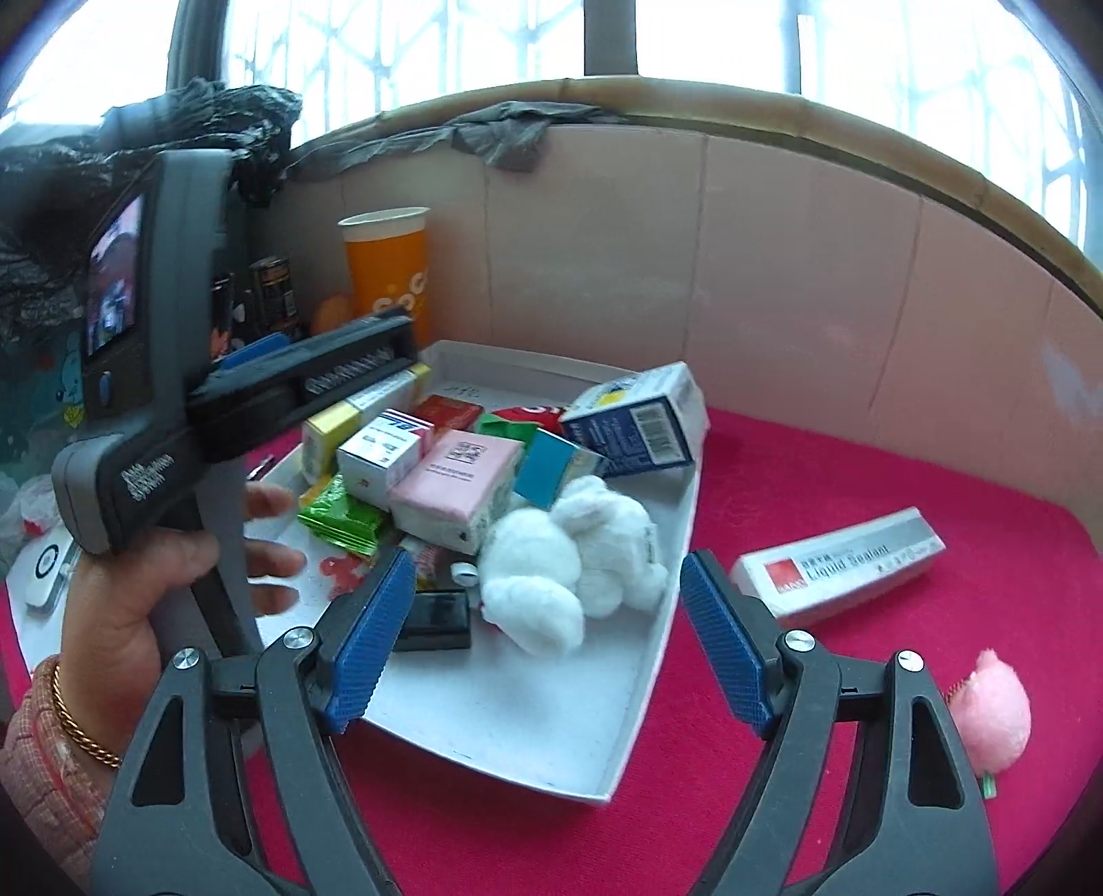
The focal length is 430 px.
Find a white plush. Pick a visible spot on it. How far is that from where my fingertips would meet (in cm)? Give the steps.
Where the fingertips would meet: at (549, 569), depth ≈ 12.9 cm
White plush: at (611, 527), depth ≈ 19.3 cm
Ahead = object depth - fingertip depth = 19.3 - 12.9 = 6.4 cm
Right of the fingertips ≈ 2.9 cm
Down from the fingertips ≈ -0.1 cm
Distance = √(ahead² + right² + down²) = √(6.4² + 2.9² + (-0.1)²) = 7.0 cm
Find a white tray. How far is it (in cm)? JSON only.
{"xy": [553, 726], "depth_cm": 16.7}
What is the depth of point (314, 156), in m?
0.36
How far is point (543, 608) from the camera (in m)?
0.16
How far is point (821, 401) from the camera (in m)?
0.34
